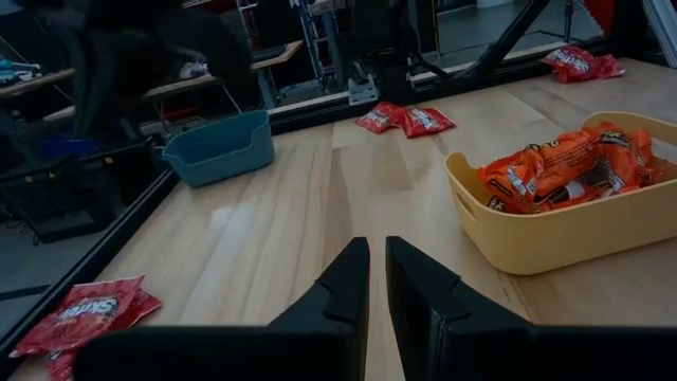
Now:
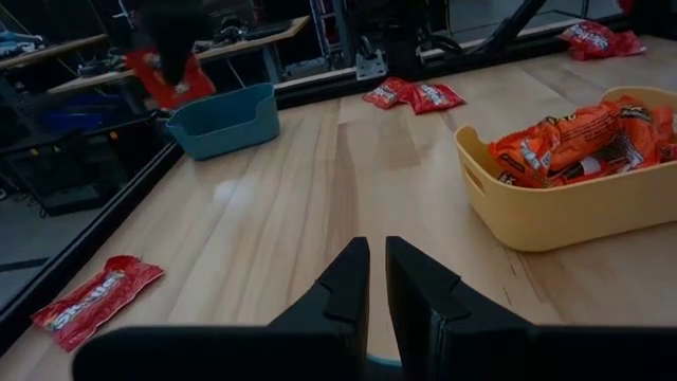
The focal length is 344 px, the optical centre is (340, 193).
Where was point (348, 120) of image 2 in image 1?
[342, 145]
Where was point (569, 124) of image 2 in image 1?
[552, 150]
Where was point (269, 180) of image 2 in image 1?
[264, 206]
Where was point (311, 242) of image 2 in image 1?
[307, 269]
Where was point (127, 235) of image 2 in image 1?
[123, 265]
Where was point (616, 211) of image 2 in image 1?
[602, 233]
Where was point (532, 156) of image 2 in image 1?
[519, 182]
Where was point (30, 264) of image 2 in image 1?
[21, 293]
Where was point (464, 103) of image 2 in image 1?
[455, 126]
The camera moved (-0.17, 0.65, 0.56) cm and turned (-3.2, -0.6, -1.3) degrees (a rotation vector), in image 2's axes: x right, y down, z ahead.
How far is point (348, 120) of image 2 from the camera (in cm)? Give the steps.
In image 1: (342, 145)
Lens distortion: small
Without the rotation = (342, 145) rotated by (3.2, 0.6, 1.3) degrees = (347, 125)
Disparity in y = 125 - 120 = 5 px, too small to triangulate
Depth ≈ 49.2 cm
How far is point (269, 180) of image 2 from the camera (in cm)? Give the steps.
In image 1: (264, 206)
Lens distortion: small
Without the rotation = (264, 206) rotated by (3.2, 0.6, 1.3) degrees = (268, 185)
Disparity in y = 185 - 180 = 5 px, too small to triangulate
Depth ≈ 39.5 cm
